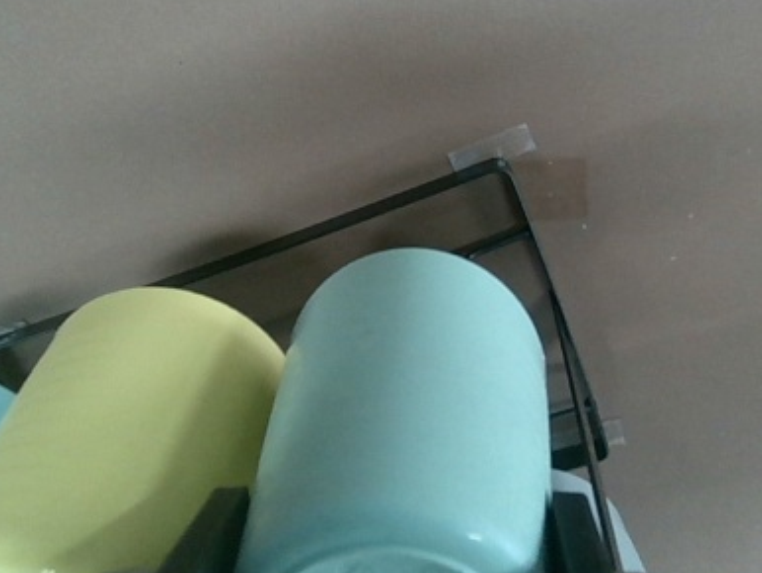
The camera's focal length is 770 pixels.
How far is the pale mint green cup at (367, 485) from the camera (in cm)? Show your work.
Actual size ≈ 5.4 cm
Edge pixels: (255, 485), (549, 485)
Size in pixels = 549 − 255 = 294 px
Distance = focal length × actual size / size in pixels = 770 × 5.4 / 294 = 14.1 cm
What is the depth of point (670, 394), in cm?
30.9
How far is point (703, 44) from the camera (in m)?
0.260
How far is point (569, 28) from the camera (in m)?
0.258
